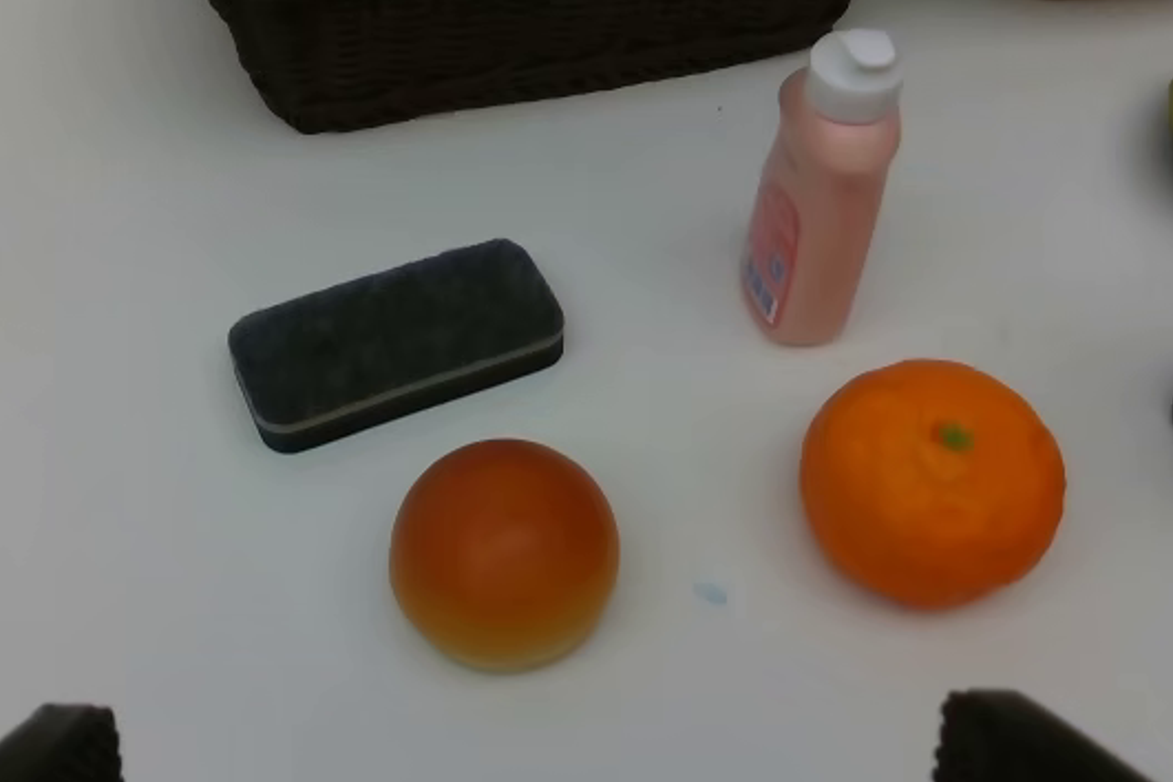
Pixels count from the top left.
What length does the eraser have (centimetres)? 10.4 cm
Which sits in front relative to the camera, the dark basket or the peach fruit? the peach fruit
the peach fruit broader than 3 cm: yes
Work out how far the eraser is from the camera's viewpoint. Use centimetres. 41.9 cm
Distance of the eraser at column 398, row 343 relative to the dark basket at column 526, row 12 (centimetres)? 13.8 cm
